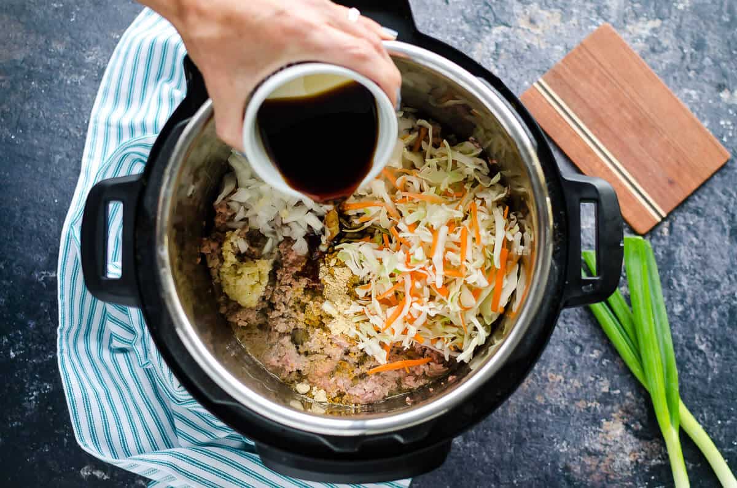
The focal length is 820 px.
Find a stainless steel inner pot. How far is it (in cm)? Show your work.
Location: (196, 286)
Endpoints: (179, 336), (535, 159)
Size in pixels = √((535 − 179)² + (336 − 159)²) = 398 px
True size ≈ 23.8 cm
Distance = focal length × true size / size in pixels = 820 × 23.8 / 398 = 49.0 cm
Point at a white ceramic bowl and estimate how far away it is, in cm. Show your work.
Location: (283, 91)
Endpoints: (243, 129), (393, 111)
Size in pixels = √((393 − 243)² + (129 − 111)²) = 151 px
True size ≈ 8.0 cm
Distance = focal length × true size / size in pixels = 820 × 8.0 / 151 = 43.4 cm
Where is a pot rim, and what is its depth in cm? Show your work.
Location: (411, 412)
Endpoints: (199, 365), (544, 185)
Size in pixels = √((544 − 199)² + (365 − 185)²) = 389 px
True size ≈ 22.7 cm
Distance = focal length × true size / size in pixels = 820 × 22.7 / 389 = 47.9 cm
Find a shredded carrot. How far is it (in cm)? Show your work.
Location: (499, 282)
Endpoints: (494, 311), (502, 245)
Size in pixels = √((502 − 494)² + (311 − 245)²) = 66 px
True size ≈ 4.2 cm
Distance = focal length × true size / size in pixels = 820 × 4.2 / 66 = 52.2 cm
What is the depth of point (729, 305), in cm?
62.3
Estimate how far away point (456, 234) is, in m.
0.52
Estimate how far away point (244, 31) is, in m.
0.40
